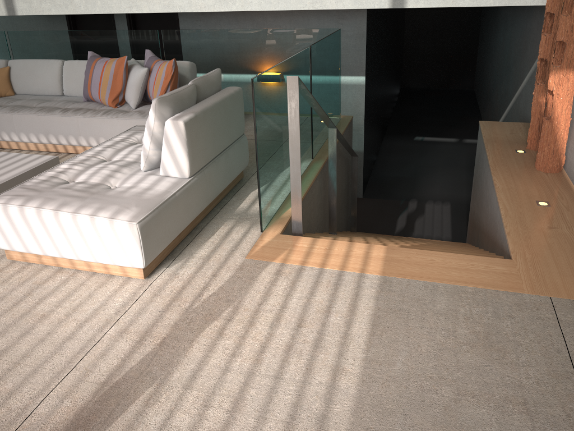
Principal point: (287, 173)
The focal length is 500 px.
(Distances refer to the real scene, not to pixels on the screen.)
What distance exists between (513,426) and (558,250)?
4.55ft

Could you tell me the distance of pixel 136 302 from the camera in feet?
8.24

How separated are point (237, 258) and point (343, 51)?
4291 millimetres

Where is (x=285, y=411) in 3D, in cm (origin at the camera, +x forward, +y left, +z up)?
(185, 1, -88)

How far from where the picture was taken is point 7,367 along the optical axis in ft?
6.93

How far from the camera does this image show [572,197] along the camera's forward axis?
347 centimetres

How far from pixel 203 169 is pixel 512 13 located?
6242 millimetres

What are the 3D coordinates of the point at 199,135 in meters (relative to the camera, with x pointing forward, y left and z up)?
(3.09, 0.55, 0.24)

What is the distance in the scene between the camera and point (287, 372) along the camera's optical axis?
79.9 inches

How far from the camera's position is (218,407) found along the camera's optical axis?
1.88 meters

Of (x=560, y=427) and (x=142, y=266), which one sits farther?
(x=142, y=266)

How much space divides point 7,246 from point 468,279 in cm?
256

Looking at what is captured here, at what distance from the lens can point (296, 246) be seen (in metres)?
2.98

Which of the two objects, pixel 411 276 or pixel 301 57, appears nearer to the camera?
pixel 411 276

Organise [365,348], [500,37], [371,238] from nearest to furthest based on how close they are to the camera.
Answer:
[365,348]
[371,238]
[500,37]

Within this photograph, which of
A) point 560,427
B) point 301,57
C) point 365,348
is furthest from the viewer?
point 301,57

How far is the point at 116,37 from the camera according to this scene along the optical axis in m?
6.03

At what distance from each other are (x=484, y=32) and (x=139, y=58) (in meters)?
8.87

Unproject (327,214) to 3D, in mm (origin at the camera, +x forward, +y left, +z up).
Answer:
(4637, -380, -381)

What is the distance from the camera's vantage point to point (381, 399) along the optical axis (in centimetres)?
188

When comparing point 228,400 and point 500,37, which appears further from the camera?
point 500,37

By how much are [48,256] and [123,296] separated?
59 cm

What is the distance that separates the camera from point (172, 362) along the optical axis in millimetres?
2108
